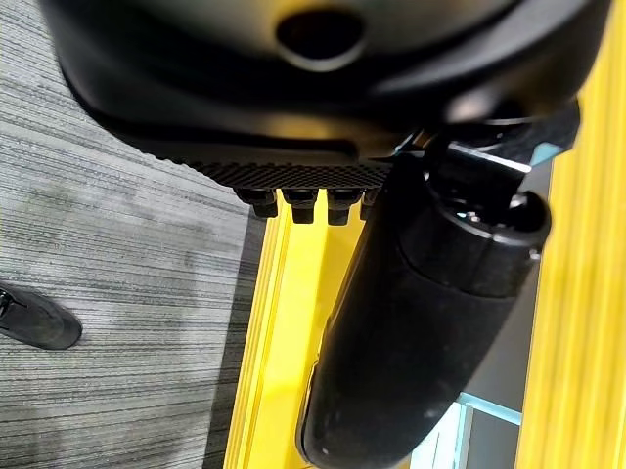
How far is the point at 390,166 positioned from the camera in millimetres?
81

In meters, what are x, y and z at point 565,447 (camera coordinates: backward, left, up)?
(-0.185, -0.151, -0.126)

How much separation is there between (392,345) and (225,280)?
2.025 ft

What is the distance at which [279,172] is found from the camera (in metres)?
0.08

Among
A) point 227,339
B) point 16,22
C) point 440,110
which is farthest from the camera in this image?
point 227,339

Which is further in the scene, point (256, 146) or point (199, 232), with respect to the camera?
point (199, 232)

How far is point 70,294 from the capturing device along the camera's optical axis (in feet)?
1.59

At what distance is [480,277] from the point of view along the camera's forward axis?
6.9 centimetres

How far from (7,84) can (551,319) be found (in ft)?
2.38

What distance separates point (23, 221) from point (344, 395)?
59.0 cm

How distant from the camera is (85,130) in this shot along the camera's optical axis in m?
0.49

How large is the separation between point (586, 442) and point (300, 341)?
40.2cm

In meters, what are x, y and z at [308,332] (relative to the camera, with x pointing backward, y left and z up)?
(-0.530, 0.032, -0.152)

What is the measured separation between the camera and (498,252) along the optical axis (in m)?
0.07

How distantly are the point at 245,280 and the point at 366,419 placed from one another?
0.62 meters

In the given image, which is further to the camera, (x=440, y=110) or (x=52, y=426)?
(x=52, y=426)

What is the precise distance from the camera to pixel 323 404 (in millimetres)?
96

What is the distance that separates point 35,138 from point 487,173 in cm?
63.6

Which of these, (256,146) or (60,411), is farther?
(60,411)

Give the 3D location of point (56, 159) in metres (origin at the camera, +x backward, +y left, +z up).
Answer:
(-0.467, 0.428, 0.140)

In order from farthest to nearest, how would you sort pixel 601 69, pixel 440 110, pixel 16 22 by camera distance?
pixel 16 22
pixel 601 69
pixel 440 110

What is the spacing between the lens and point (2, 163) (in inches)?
16.86

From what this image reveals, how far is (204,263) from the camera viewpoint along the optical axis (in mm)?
618
